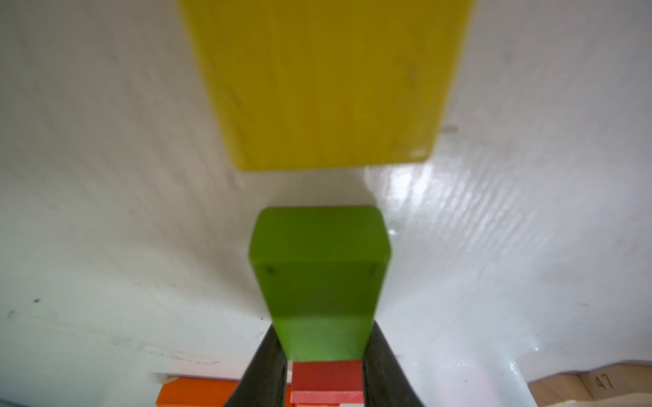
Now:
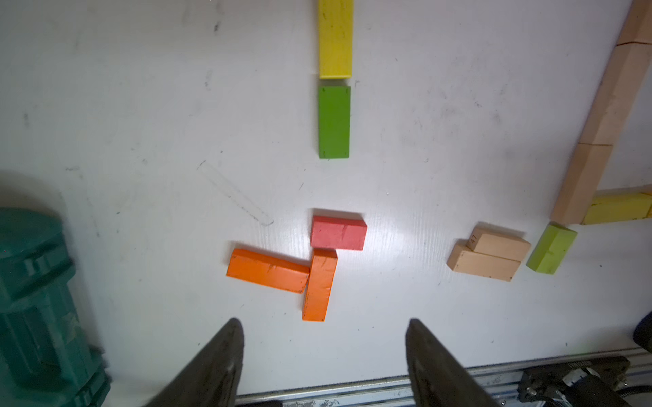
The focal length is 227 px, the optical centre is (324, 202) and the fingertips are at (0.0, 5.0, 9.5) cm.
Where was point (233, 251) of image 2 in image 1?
[165, 380]
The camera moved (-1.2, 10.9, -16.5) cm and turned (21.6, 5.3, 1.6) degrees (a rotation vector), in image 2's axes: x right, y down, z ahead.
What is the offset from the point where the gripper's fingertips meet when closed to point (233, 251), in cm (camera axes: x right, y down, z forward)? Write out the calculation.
Match in image 1: (165, 380)
Lens distortion: small
Without the rotation = (165, 380) rotated by (-21.6, -5.3, -1.6) degrees = (27, 641)
Disparity in y = 641 - 251 = 390 px
Pixels from centre = 641 - 202 = 439 px
Depth = (focal length * move down - pixels from centre * move ahead) / disparity = (227 * 10.9 - 439 * (-16.5)) / 390 = (2474.3 - (-7243.5)) / 390 = 9717.8 / 390 = 24.9 cm
Right of the camera: about -10.0 cm
Down from the camera: about 5.0 cm
Offset = (right, down, depth) - fingertips = (-10.0, 5.0, 24.9) - (0.0, 5.0, 9.5) = (-10.0, 0.0, 15.4) cm
Between the fingers? no
